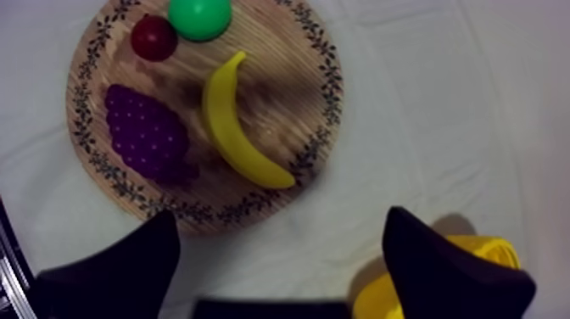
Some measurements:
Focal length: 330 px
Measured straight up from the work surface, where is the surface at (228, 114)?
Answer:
3.3 centimeters.
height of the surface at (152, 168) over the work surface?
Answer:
4.6 centimeters.
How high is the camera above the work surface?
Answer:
34.5 centimeters.
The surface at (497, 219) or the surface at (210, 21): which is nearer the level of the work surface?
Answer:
The surface at (497, 219).
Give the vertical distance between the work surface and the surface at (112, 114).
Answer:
3.7 centimeters.
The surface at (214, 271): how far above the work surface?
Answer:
0.0 centimeters.
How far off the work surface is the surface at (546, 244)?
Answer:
3.2 centimeters.
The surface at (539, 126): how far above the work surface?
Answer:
5.3 centimeters.
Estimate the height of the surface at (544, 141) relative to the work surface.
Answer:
5.6 centimeters.
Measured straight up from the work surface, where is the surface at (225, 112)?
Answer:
3.3 centimeters.
